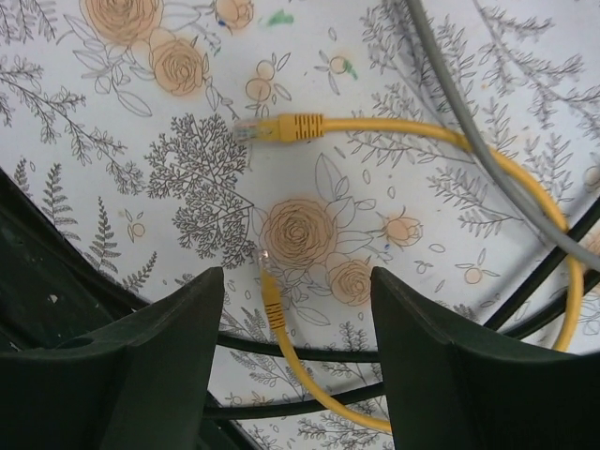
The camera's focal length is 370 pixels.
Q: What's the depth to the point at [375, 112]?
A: 18.5 cm
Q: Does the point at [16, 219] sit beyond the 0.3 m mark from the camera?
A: No
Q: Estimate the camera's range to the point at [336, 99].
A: 18.5 cm
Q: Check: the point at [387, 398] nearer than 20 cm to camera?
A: Yes
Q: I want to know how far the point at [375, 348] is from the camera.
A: 21.3 cm
